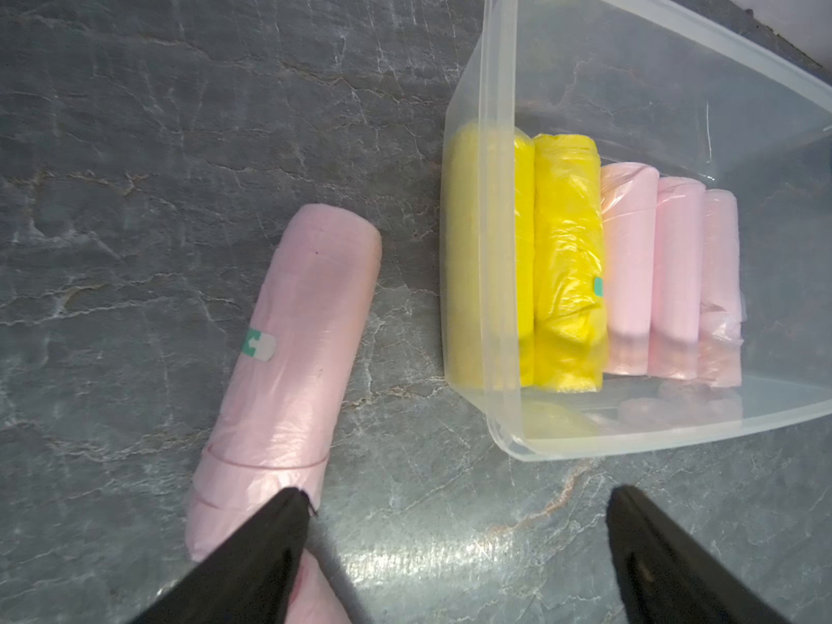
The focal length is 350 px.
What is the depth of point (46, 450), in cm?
15.0
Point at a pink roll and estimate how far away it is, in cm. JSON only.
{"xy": [265, 451], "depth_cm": 13.9}
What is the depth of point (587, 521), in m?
0.259
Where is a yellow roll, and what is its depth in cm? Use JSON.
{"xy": [570, 317], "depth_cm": 19.4}
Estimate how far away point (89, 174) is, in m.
0.159
